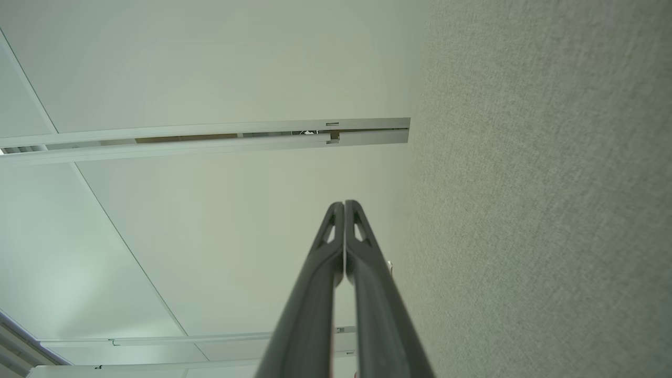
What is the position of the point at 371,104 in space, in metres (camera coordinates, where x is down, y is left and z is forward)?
(-0.223, -0.096, 0.690)

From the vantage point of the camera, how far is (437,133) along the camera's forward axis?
296 millimetres

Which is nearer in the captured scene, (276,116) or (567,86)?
(567,86)

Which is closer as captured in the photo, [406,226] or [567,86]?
[567,86]

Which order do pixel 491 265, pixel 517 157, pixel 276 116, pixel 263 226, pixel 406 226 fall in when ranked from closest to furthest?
pixel 517 157, pixel 491 265, pixel 406 226, pixel 276 116, pixel 263 226

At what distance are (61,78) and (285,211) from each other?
2.230ft

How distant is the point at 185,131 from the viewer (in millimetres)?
700

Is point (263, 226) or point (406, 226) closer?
point (406, 226)

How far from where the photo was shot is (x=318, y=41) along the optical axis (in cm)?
60.6

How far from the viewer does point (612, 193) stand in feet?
0.383

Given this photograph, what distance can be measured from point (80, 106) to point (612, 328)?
3.315 ft

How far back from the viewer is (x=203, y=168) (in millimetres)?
745

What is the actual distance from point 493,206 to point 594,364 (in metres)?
0.108

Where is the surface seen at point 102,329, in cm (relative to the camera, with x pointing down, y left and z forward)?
(63.4, 104.7, 110.7)

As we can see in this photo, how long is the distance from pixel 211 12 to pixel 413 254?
0.657 metres

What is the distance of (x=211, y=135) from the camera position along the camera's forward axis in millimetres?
720

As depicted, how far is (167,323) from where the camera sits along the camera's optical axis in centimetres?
110.5

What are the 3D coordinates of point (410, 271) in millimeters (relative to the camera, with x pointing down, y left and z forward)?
(133, -118, 413)

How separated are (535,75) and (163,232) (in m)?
1.001

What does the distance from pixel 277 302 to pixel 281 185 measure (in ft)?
1.893

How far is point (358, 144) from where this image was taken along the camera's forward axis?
0.751 meters

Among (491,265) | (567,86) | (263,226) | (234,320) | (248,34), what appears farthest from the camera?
(234,320)

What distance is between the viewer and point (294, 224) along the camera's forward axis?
882 mm
